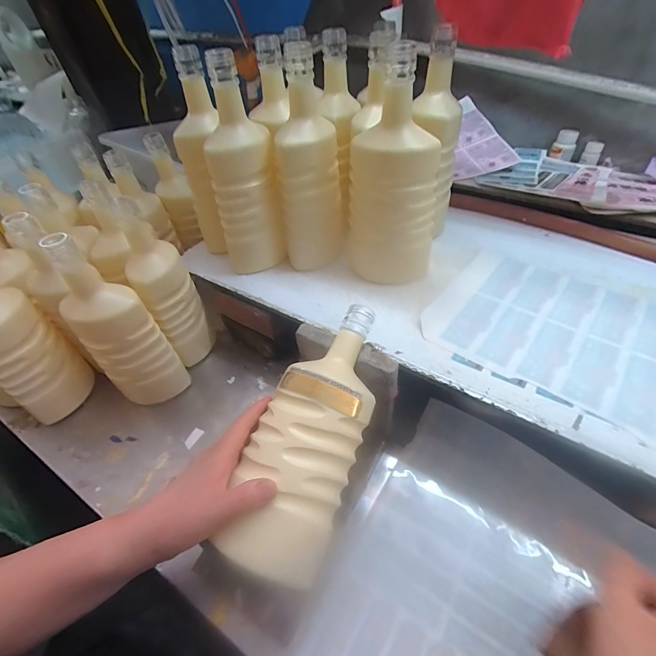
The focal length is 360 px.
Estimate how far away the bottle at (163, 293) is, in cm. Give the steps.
Edges: (118, 197), (201, 361)
Physical span ~ 25.6 cm
Apparent span = sqrt((201 - 118)**2 + (361 - 197)**2) = 184 px
Depth = focal length * physical span / apparent span = 360 * 25.6 / 184 = 50.1 cm
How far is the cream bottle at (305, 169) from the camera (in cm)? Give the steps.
Edges: (297, 40), (315, 269)
Physical span ~ 29.3 cm
Apparent span = sqrt((315 - 297)**2 + (269 - 40)**2) = 230 px
Depth = focal length * physical span / apparent span = 360 * 29.3 / 230 = 45.9 cm
